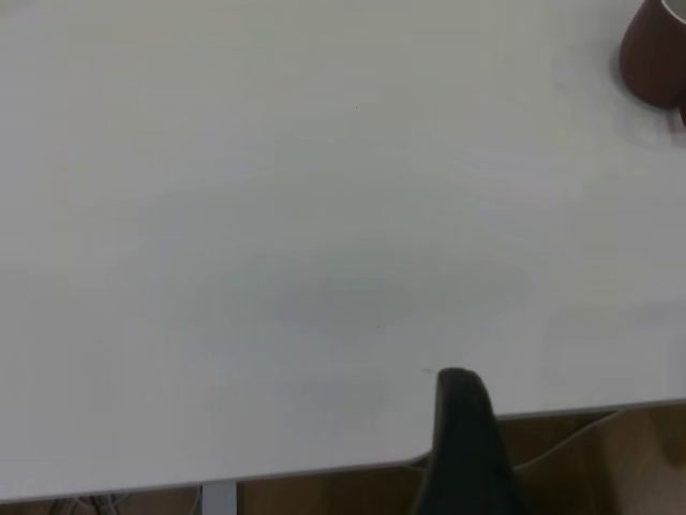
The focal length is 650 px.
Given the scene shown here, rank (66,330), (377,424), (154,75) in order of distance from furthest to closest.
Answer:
(154,75) > (66,330) > (377,424)

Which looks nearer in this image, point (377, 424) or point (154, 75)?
point (377, 424)

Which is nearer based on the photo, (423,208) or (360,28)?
(423,208)

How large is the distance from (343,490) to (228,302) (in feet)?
2.46

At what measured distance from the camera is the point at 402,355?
1.573 feet

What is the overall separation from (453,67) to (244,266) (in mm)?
260

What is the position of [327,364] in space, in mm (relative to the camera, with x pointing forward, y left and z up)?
(477, 17, -72)

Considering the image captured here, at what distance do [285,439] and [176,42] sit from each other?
0.37 metres

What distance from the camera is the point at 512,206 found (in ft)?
1.74

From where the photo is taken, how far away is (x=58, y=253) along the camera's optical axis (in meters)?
0.52

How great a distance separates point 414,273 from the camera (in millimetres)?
506

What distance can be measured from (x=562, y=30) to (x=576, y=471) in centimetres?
95.7

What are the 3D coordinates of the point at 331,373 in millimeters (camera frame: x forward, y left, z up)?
(475, 13, -79)

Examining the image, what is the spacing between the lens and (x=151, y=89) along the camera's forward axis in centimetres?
58.1

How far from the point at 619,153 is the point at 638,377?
18.9cm

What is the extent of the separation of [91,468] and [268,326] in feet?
0.50

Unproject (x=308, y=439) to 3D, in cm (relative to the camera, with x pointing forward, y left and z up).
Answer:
(45.6, 2.9, -12.1)

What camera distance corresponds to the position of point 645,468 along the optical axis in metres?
1.29

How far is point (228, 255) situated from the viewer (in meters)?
0.51

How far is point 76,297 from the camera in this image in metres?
0.50

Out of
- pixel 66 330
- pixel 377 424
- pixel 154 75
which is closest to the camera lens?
pixel 377 424

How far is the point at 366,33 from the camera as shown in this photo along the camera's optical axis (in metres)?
0.60

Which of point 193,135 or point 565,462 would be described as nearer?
point 193,135
